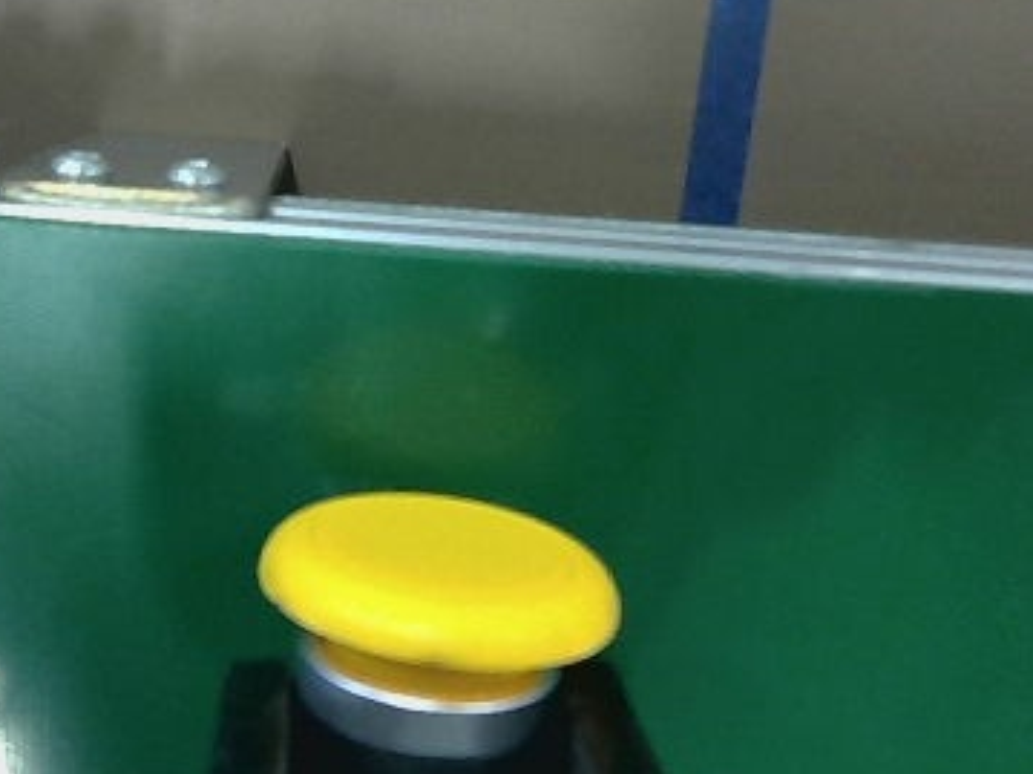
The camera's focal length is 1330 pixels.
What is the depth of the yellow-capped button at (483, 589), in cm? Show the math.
Actual span ~ 3.8 cm
Opposite edges: (266, 589), (614, 589)
Span in pixels = 614 - 266 = 348 px
Depth = focal length * actual span / span in pixels = 1330 * 3.8 / 348 = 14.5 cm
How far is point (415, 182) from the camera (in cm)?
23.4
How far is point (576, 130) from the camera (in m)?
0.231
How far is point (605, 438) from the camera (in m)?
0.170
